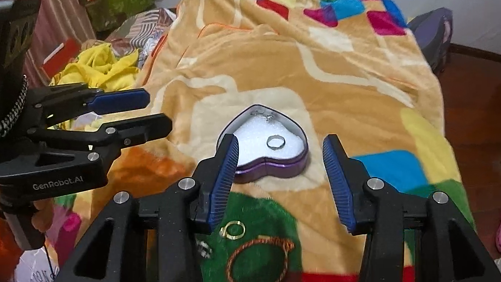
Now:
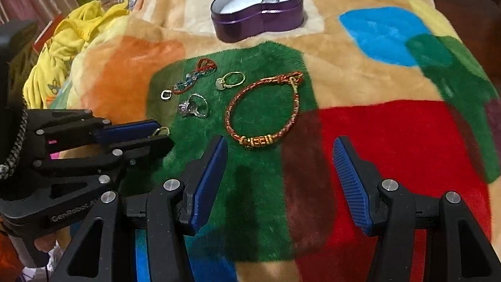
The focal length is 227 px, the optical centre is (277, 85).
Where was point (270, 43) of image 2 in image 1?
[270, 201]
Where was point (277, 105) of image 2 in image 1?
[270, 263]
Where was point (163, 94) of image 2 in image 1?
hidden
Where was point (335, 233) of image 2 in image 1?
out of view
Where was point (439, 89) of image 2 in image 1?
[413, 253]
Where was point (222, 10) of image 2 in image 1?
hidden
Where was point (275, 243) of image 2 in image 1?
out of view
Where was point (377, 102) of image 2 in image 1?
[352, 272]
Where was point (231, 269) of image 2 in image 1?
out of view
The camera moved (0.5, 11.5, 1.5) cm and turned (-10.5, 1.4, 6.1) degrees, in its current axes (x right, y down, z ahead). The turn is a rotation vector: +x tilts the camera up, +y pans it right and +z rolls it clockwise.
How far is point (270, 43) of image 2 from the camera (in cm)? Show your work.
Same point in image 1: (270, 201)
Lens distortion: too large to triangulate
Estimated depth ≈ 20.5 cm
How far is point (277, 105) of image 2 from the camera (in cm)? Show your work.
Same point in image 1: (270, 263)
Lens distortion: too large to triangulate
Estimated depth ≈ 16.7 cm
